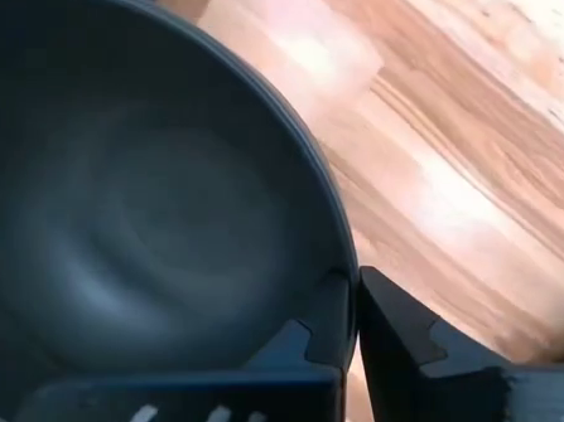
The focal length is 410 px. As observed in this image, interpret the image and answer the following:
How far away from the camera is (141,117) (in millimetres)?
137

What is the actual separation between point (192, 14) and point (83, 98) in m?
0.23

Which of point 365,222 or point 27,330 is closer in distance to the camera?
point 27,330

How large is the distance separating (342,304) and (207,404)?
0.05 meters

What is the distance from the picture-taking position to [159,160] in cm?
14.5

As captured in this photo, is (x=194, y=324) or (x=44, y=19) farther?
(x=194, y=324)

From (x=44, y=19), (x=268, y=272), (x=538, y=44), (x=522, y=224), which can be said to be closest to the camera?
(x=44, y=19)

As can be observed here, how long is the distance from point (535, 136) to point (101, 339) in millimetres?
283

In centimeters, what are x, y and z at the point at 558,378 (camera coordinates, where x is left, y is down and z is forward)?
(-2.4, 1.4, 3.3)

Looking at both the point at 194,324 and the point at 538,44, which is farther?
the point at 538,44

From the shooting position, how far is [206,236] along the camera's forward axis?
15.1 centimetres

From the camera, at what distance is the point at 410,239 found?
0.31m

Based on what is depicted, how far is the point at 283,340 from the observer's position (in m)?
0.07

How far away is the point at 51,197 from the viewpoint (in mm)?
154

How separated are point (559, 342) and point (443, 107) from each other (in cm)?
19.8

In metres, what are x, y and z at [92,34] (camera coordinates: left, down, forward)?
(0.050, -0.047, 0.114)

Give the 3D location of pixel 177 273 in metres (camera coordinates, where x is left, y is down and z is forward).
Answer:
(0.039, 0.024, 0.159)

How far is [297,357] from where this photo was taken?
0.06m

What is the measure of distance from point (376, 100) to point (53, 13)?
229 millimetres

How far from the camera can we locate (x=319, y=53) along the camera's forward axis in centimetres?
30.4

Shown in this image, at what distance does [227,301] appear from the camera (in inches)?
6.09

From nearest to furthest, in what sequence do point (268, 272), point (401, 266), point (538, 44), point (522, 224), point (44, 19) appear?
point (44, 19)
point (268, 272)
point (538, 44)
point (522, 224)
point (401, 266)

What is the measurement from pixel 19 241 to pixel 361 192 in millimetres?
227
